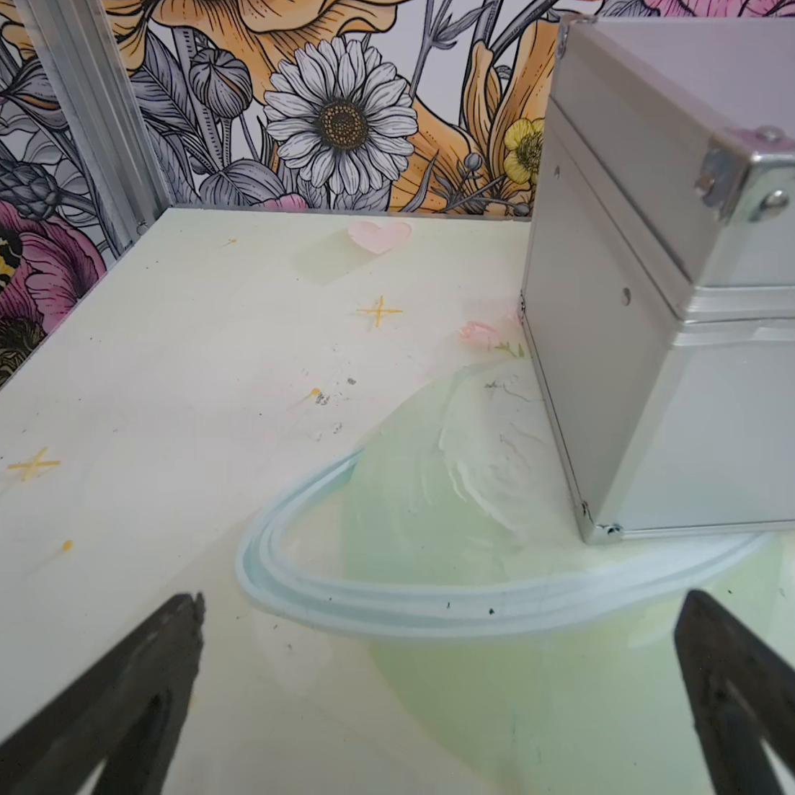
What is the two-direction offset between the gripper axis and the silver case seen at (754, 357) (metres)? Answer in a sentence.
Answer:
To center the silver case seen at (754, 357) on the tool axis, the gripper moves 0.088m right and 0.024m up.
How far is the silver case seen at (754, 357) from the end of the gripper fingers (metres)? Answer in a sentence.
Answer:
From the fingertips, the distance to the silver case seen at (754, 357) comes to 0.108m.
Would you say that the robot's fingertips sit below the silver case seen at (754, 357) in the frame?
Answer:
Yes.
